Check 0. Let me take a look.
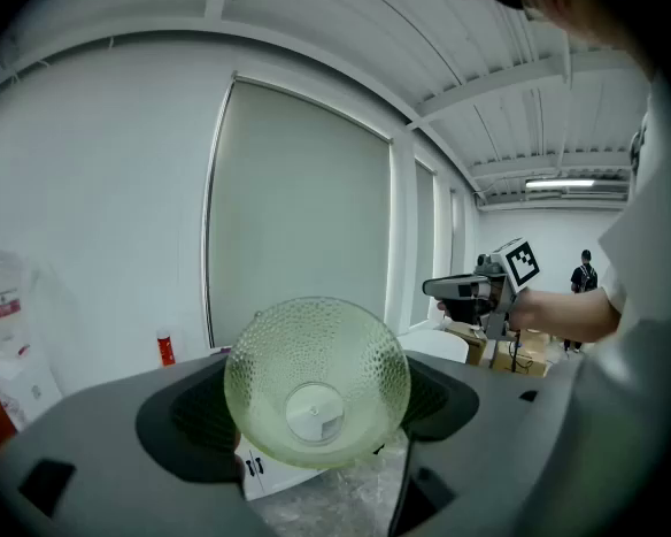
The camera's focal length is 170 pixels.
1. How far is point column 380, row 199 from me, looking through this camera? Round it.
5 feet.
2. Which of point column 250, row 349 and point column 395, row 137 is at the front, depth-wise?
Point column 250, row 349.
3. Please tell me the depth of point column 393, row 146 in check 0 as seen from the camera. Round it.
5 feet.
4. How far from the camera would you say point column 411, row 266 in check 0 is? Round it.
6 feet.
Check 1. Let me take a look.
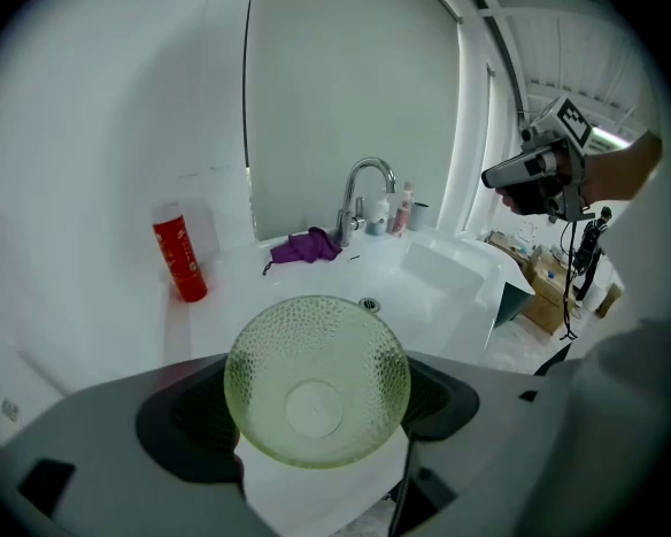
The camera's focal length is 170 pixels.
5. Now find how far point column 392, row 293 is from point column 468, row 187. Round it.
4 feet.
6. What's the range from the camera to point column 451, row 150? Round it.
4 feet.
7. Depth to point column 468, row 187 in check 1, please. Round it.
4 feet.
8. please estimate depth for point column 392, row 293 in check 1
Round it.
2 feet.
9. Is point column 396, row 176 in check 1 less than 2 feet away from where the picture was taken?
No.
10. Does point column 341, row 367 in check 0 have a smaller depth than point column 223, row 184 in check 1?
Yes.
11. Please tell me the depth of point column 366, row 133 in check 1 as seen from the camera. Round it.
2 feet.
